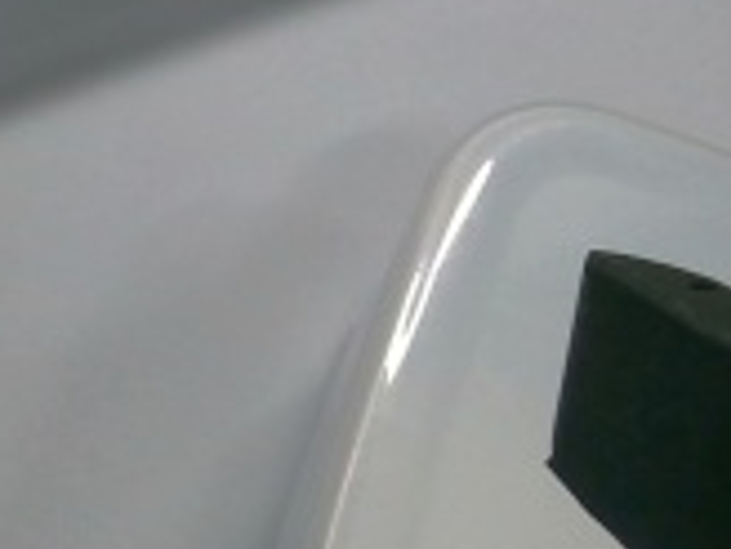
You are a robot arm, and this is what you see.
Query: the depth at pixel (367, 506)?
Result: About 20.9cm from the camera.
Query: Estimate, in the real 3D scene, the distance from pixel (470, 238) to pixel (479, 24).
Result: Straight line: 7.2cm.
Query: How much distance lies between pixel (367, 506) and pixel (216, 60), point to point?
Result: Approximately 12.2cm.
Query: what is distance of pixel (216, 60) to the camera
Result: Depth: 25.5cm.
Query: Pixel (666, 359): less than 5cm from camera?
Result: No
Query: is pixel (479, 24) closer than 20cm to the camera
Result: No
